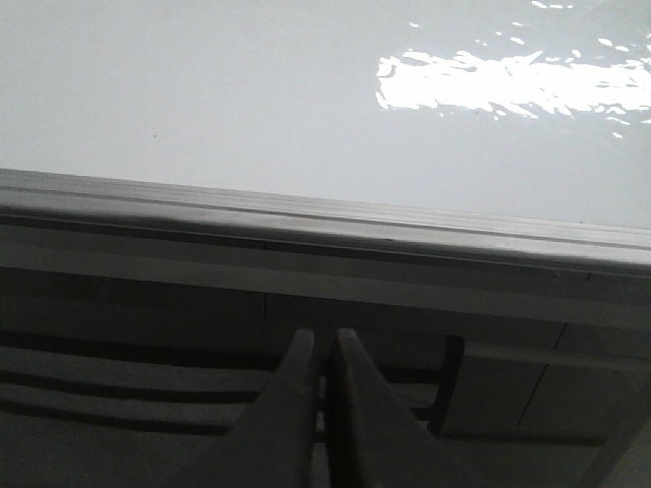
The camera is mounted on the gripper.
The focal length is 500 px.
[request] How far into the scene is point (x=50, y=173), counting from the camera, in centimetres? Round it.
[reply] 24 centimetres
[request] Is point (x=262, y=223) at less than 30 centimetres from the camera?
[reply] yep
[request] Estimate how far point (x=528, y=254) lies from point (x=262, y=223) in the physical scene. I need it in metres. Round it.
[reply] 0.12 metres
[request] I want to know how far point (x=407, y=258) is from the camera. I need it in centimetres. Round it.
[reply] 23 centimetres
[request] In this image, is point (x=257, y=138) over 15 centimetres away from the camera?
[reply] yep
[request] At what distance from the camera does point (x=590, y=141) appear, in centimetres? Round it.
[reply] 24 centimetres
